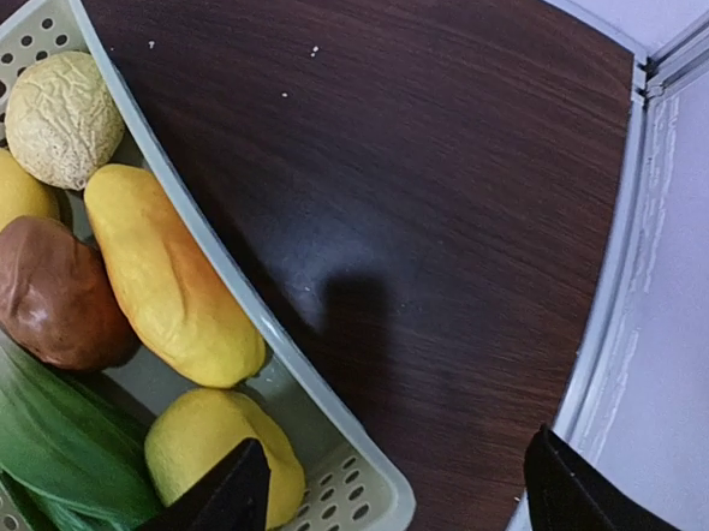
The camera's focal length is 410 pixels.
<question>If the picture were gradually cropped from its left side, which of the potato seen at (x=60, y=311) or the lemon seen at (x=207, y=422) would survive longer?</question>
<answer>The lemon</answer>
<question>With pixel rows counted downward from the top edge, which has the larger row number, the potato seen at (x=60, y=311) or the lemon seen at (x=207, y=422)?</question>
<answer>The lemon</answer>
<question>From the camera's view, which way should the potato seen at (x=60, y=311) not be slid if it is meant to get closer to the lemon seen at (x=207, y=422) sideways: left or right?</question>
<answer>Left</answer>
